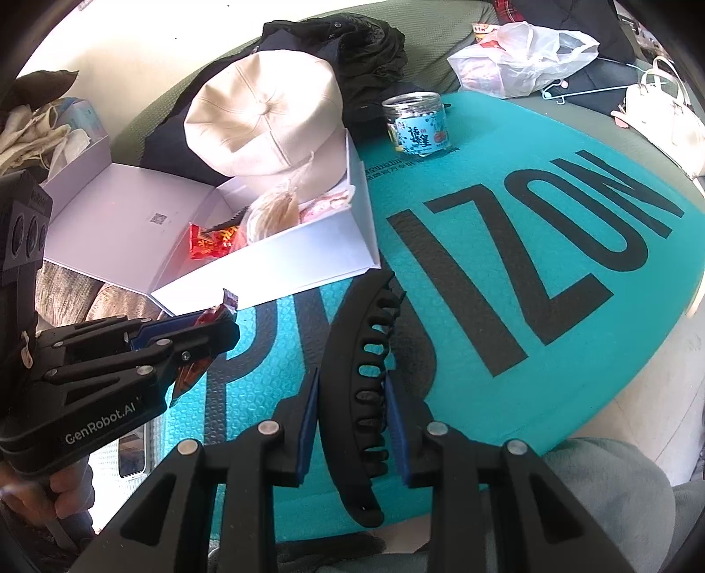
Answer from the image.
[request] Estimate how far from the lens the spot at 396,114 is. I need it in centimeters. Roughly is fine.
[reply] About 27 cm
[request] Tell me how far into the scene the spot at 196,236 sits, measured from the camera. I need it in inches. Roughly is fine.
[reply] About 11 in
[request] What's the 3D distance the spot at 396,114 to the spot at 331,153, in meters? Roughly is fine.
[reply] About 0.10 m
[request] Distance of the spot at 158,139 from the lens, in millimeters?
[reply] About 283 mm
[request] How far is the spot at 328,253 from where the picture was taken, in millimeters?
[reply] About 197 mm
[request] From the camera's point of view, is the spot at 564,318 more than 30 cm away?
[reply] Nope
